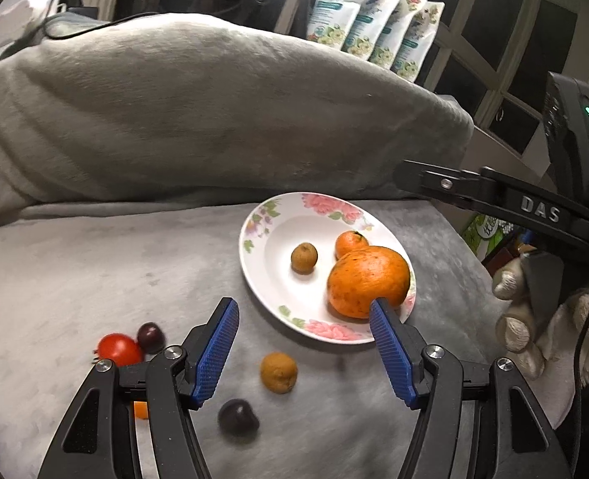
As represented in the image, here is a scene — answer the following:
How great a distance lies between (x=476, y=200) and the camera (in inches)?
3.83

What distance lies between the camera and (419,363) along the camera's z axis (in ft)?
0.224

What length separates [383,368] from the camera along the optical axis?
0.193m

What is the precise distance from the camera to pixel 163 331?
171 mm

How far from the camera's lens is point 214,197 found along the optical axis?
0.927 feet

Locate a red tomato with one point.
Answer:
[119,348]

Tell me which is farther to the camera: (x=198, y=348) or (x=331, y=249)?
(x=331, y=249)

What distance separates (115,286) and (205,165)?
0.145 metres

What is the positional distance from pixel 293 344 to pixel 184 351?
0.131 m

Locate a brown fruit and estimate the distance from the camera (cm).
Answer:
(279,373), 15.5 cm

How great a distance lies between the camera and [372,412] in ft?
0.528

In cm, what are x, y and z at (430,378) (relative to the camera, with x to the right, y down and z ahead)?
(4.3, 4.5, 6.4)

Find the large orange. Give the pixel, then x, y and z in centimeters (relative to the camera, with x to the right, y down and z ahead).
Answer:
(367, 280), at (5.3, 3.0, 17.9)

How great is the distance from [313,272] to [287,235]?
0.047m

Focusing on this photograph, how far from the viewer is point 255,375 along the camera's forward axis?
169 mm

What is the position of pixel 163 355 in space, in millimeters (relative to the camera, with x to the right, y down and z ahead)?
(-47, 41, 75)

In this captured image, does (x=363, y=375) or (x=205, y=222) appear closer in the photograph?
(x=363, y=375)

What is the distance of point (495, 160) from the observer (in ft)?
1.541

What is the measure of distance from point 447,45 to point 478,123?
780 millimetres

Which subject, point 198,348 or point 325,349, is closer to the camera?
point 198,348
